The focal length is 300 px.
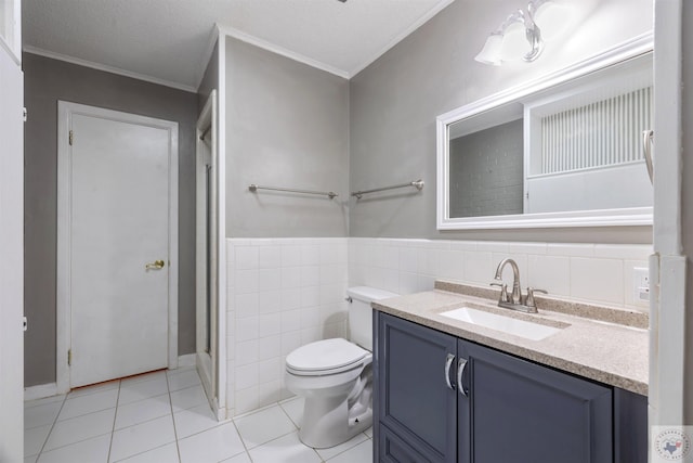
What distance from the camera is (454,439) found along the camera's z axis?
102 centimetres

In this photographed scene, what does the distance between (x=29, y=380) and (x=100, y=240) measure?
1.03 metres

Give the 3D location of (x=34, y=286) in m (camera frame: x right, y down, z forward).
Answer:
(-2.14, 0.38, 2.07)

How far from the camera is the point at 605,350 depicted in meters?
0.84

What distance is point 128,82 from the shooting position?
2.38m

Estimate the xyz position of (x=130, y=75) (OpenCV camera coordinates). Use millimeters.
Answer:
(-1704, -1230, 2379)

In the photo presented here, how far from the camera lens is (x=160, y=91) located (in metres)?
2.50

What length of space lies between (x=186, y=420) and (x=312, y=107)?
2249 mm

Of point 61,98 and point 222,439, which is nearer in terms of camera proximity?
point 222,439

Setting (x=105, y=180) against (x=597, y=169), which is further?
(x=105, y=180)

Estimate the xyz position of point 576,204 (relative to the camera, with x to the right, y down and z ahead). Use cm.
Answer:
(92, -11, 121)

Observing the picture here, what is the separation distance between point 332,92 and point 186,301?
2122mm

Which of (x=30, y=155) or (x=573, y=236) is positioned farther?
(x=30, y=155)

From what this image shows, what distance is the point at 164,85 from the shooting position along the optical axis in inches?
98.8

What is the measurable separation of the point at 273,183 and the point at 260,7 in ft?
3.33

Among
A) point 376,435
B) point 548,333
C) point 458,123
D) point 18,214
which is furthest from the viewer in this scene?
point 458,123

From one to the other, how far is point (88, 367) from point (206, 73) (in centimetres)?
236

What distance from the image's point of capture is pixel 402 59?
1.97 meters

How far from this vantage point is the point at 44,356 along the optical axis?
2111mm

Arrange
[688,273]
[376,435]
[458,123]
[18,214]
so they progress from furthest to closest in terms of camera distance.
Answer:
[458,123] → [376,435] → [18,214] → [688,273]

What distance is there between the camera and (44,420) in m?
1.86

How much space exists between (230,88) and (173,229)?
128 cm

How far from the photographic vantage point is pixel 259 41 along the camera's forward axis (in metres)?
2.00
